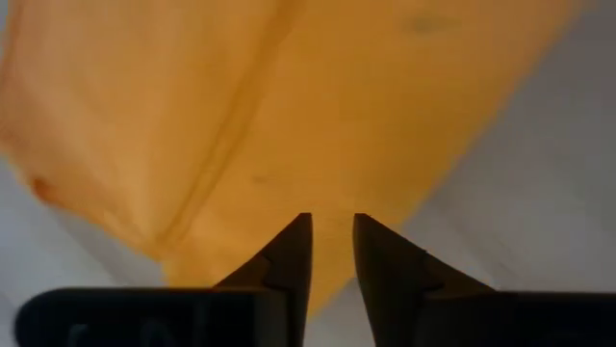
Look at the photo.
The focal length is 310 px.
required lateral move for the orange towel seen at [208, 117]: Left.
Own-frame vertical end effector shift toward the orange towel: Up.
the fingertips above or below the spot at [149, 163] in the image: Below.
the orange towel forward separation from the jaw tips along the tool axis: 5 cm.
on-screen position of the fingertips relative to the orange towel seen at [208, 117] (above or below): Below.
